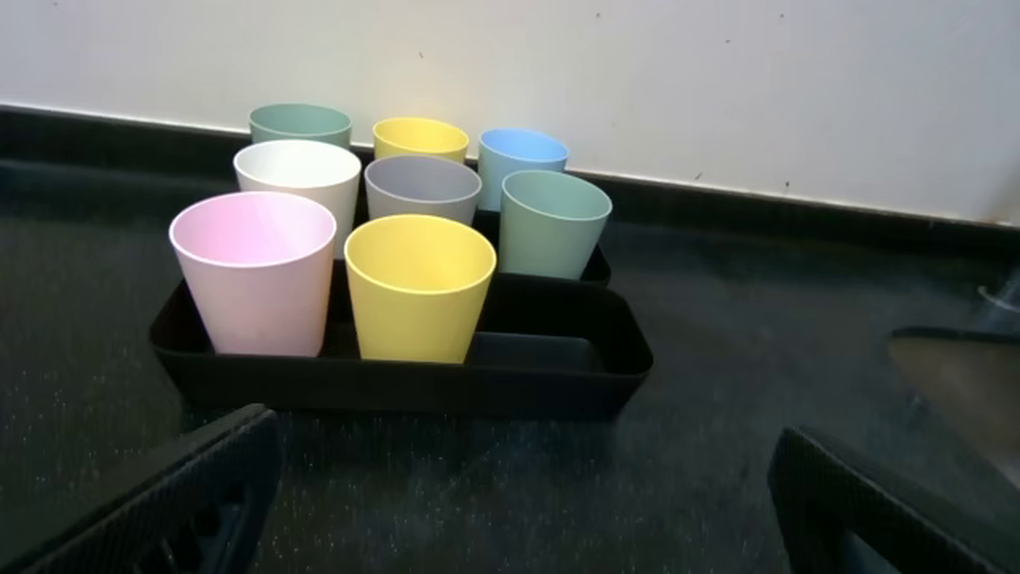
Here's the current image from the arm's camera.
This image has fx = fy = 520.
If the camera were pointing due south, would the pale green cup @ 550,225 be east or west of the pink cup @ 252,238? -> west
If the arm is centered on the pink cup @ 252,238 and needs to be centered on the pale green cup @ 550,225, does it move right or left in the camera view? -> right
